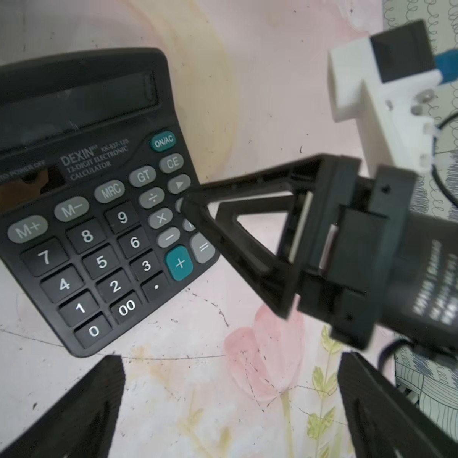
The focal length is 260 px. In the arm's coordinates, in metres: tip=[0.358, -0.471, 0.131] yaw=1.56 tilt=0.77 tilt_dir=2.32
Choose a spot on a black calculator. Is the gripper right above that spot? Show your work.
Black calculator: at (51, 140)
Where the gripper would land: (148, 305)
Gap right in the picture: about -0.056 m
Gap up in the picture: about 0.092 m
Picture right, in the arm's axes = (cos(yaw), sin(yaw)) = (cos(1.56), sin(1.56)) = (0.011, 1.000)
Picture up, in the arm's axes = (-sin(yaw), cos(yaw)) = (-1.000, 0.011)
Move = gap right * picture right + gap up * picture up = -0.056 * (0.011, 1.000) + 0.092 * (-1.000, 0.011) = (-0.093, -0.055) m
Goal = tip + move = (0.358, -0.471) + (-0.093, -0.055) = (0.265, -0.526) m
Length of the move = sqrt((-0.093)^2 + (-0.055)^2) = 0.108 m
Lined up (within 0.02 m)? 0.108 >= 0.02, so no
